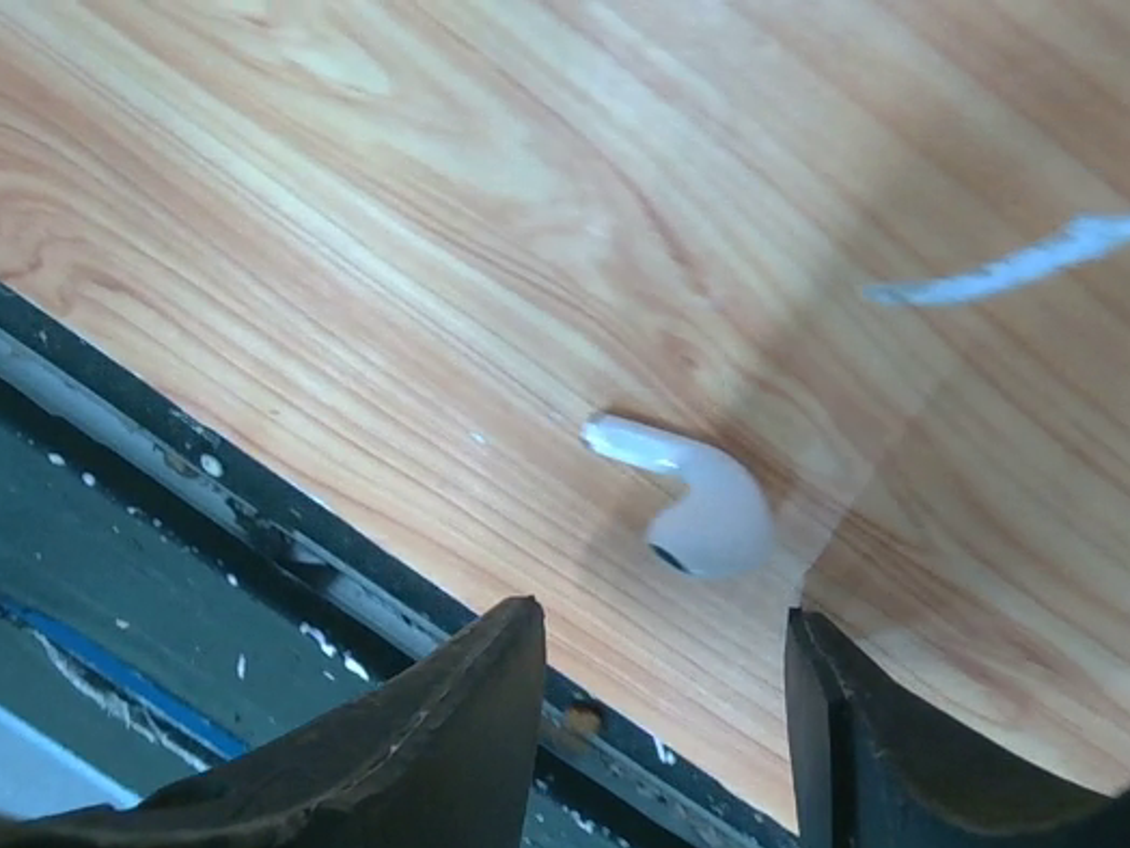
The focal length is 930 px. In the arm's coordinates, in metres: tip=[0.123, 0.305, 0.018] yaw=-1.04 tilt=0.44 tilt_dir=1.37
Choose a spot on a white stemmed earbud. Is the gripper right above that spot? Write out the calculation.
White stemmed earbud: at (710, 534)
Where the gripper would land: (679, 593)
Error right in the picture ≈ 0.006 m
Error up in the picture ≈ 0.014 m
Picture right, in the arm's axes = (cos(yaw), sin(yaw)) = (cos(-1.04), sin(-1.04)) = (0.506, -0.862)
Picture up, in the arm's axes = (-sin(yaw), cos(yaw)) = (0.862, 0.506)
Move = error right · picture right + error up · picture up = 0.006 · (0.506, -0.862) + 0.014 · (0.862, 0.506) = (0.015, 0.002) m
New position = tip + move = (0.123, 0.305) + (0.015, 0.002) = (0.138, 0.307) m
Length of the move = √(0.015² + 0.002²) = 0.015 m
Lined up (within 0.02 m)? 0.015 < 0.02, so yes
